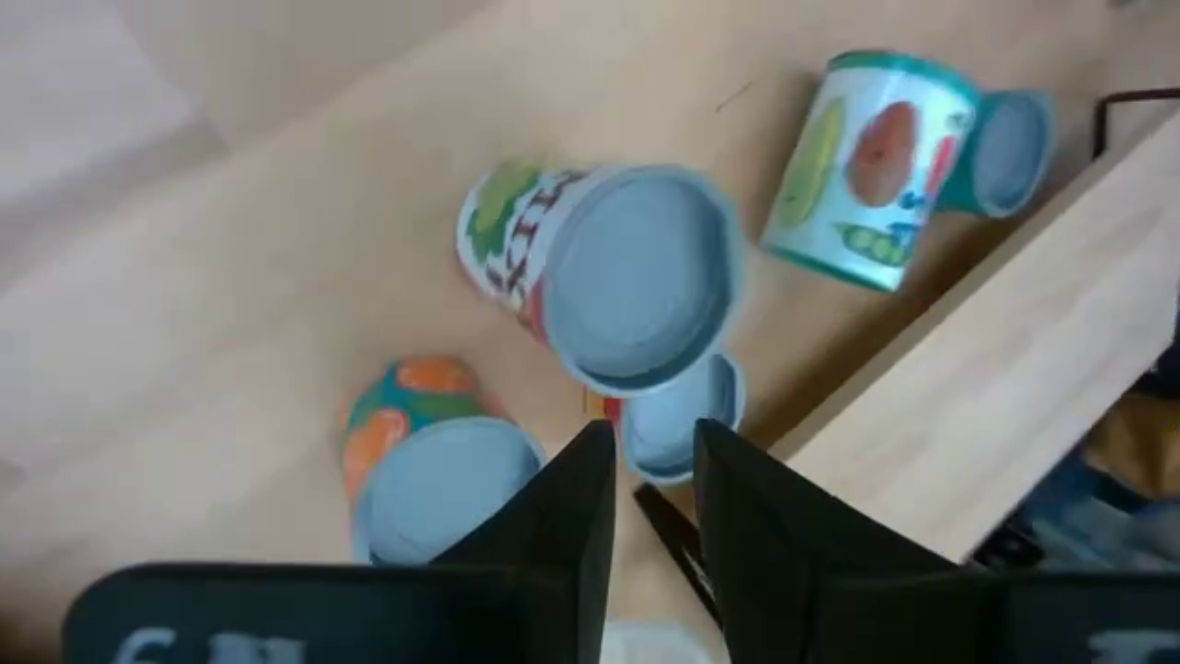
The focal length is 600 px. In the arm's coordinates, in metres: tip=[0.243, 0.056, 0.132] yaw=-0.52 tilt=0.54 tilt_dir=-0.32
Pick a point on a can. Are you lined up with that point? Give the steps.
Can: at (891, 117)
Where the gripper would land: (440, 313)
Gap right in the image ~ 0.161 m
Gap up in the image ~ 0.070 m
Image right, in the arm's axes = (cos(yaw), sin(yaw)) = (cos(-0.52), sin(-0.52)) = (0.868, -0.497)
Image up, in the arm's axes = (-sin(yaw), cos(yaw)) = (0.497, 0.868)
Move = gap right * image right + gap up * image up = 0.161 * (0.868, -0.497) + 0.070 * (0.497, 0.868) = (0.175, -0.019) m
New position = tip + move = (0.243, 0.056) + (0.175, -0.019) = (0.418, 0.037) m
Length of the move = sqrt(0.175**2 + (-0.019)**2) = 0.176 m
Lined up (within 0.02 m)? 0.176 >= 0.02, so no
